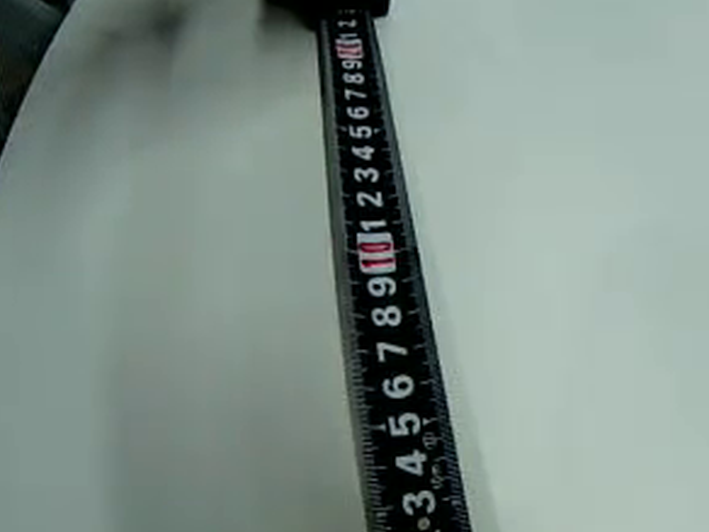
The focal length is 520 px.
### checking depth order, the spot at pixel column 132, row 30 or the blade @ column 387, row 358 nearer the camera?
The blade @ column 387, row 358

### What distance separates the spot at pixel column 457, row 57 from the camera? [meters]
0.196 m

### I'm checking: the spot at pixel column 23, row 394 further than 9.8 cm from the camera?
Yes

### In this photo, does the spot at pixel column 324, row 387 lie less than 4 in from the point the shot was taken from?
No

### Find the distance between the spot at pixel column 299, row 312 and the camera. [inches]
6.1 in

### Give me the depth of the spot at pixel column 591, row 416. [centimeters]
12.3 cm

